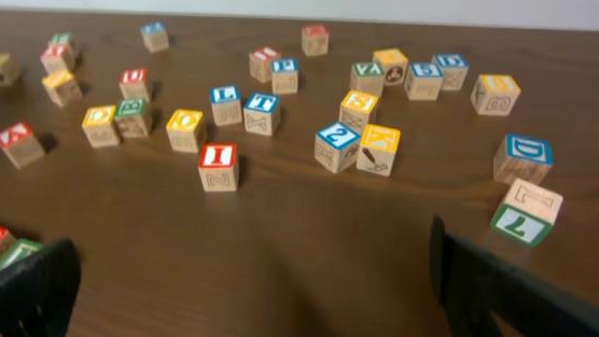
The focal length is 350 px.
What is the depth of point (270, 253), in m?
0.263
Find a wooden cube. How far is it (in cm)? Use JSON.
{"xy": [525, 218], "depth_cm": 24.2}
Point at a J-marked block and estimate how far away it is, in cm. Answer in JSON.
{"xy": [496, 93], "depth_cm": 34.9}
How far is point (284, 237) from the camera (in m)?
0.272
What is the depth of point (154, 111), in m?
0.412
